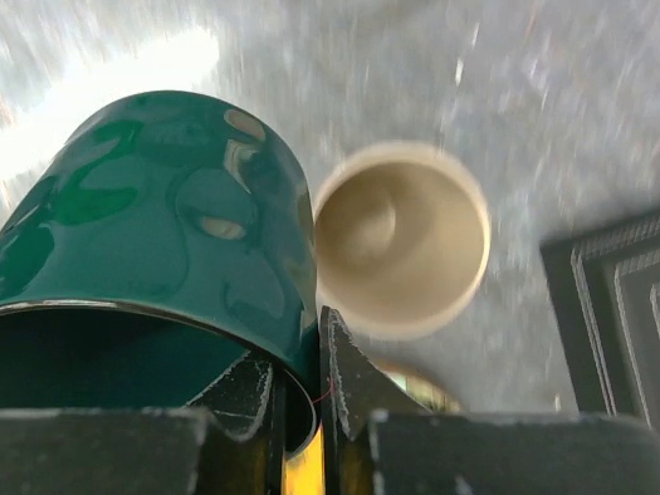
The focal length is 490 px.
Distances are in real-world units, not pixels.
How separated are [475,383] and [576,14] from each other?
0.28 meters

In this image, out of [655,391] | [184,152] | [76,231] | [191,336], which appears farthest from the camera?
[655,391]

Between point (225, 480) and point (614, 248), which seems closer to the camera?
point (225, 480)

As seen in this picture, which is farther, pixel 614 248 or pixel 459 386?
pixel 459 386

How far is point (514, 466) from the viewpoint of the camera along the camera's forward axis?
0.03 m

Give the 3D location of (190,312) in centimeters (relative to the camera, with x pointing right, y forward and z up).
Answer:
(-2.5, 8.6, -1.1)

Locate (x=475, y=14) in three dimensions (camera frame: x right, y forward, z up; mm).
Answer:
(101, 343, 161)

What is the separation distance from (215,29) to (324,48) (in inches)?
2.93

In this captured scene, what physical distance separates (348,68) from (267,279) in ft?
0.89

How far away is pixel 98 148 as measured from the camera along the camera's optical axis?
0.375ft

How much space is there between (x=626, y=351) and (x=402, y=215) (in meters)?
0.16

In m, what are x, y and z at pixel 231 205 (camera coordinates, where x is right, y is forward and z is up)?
(-0.022, 0.110, 0.009)

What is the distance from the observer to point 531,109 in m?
0.36

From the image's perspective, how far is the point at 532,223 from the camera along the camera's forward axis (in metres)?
0.37

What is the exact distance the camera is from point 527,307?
1.242ft

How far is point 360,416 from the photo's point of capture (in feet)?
0.23

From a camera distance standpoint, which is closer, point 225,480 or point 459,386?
point 225,480

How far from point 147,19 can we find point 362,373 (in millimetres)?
314

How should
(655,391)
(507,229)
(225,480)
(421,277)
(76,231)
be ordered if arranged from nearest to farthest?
(225,480) → (76,231) → (421,277) → (655,391) → (507,229)

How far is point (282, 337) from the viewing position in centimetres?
9.9

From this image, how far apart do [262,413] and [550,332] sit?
14.22 inches

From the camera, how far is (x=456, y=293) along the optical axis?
24.3cm

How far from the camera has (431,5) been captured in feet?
1.11
